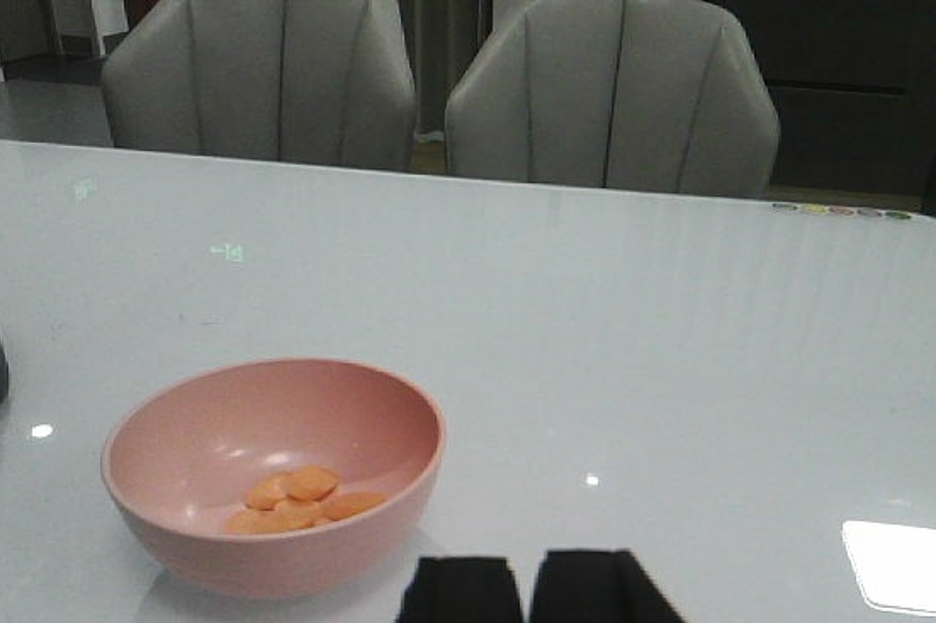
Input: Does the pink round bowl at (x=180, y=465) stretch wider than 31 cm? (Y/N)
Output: N
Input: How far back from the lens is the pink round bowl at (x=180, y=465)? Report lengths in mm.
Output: Along the camera's viewing axis, the pink round bowl at (x=180, y=465) is 370 mm out.
